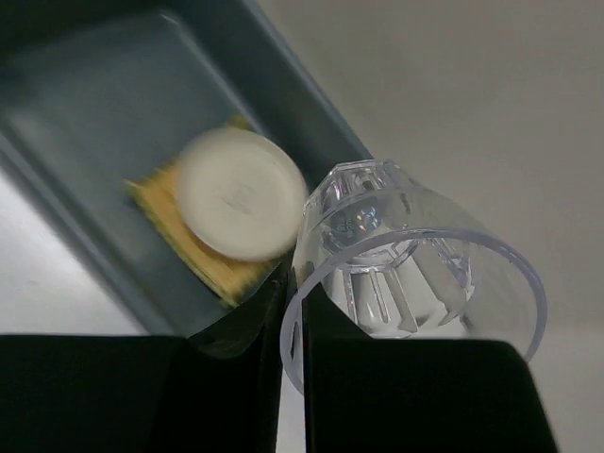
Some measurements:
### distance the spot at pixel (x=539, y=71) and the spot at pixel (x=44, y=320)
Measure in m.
Somewhere around 0.640 metres.

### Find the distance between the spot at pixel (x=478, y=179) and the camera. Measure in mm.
It's about 564 millimetres away.

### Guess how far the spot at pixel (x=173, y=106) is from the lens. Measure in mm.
The camera is 557 millimetres from the spot at pixel (x=173, y=106).

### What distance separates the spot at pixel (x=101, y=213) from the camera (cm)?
Roughly 48.1 centimetres.

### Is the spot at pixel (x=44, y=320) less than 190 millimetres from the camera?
no

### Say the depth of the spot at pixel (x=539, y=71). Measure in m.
Maybe 0.414 metres.

